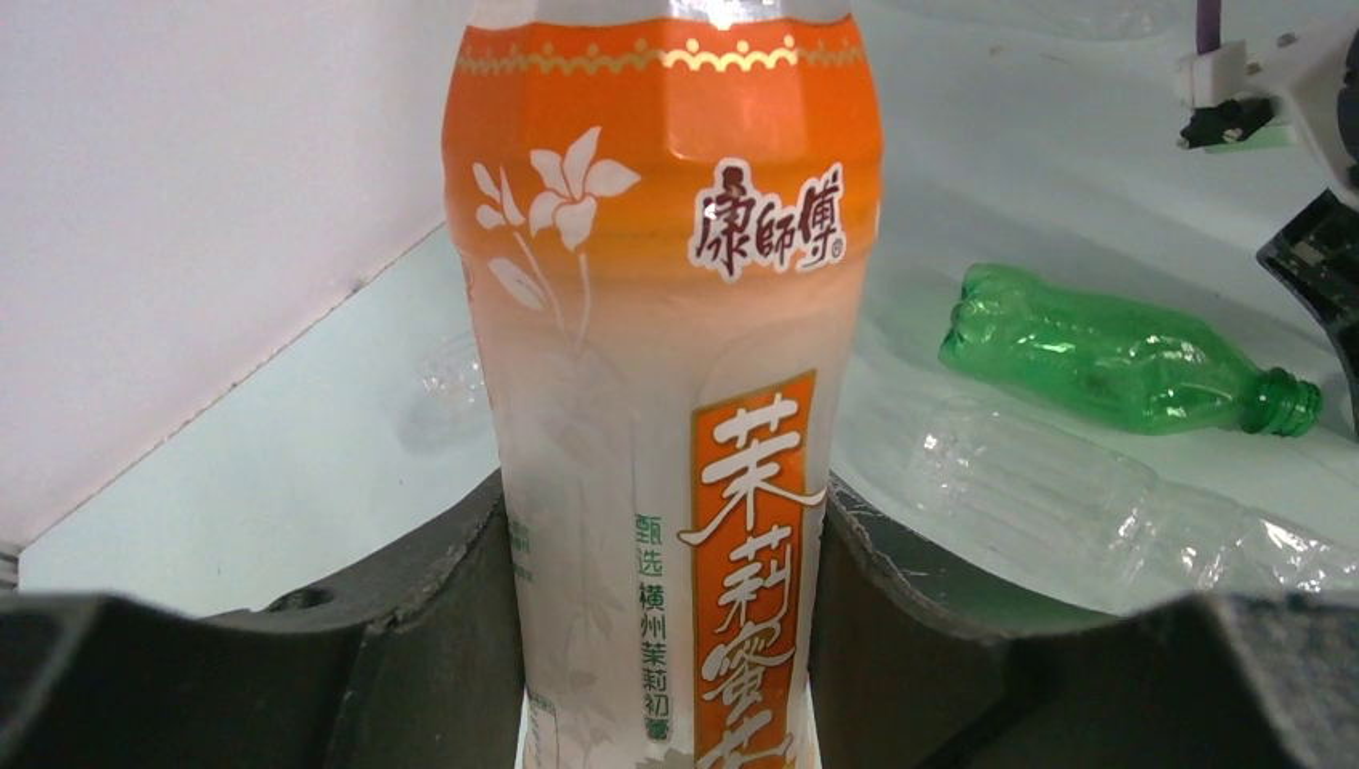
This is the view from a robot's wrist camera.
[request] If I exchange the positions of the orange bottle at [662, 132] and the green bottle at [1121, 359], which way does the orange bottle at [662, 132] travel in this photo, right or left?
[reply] right
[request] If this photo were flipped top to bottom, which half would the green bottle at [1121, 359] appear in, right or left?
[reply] right
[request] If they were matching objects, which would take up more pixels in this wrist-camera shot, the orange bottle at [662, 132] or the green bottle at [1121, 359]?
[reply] the orange bottle
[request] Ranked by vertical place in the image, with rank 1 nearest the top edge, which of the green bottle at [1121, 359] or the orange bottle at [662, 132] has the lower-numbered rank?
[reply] the orange bottle
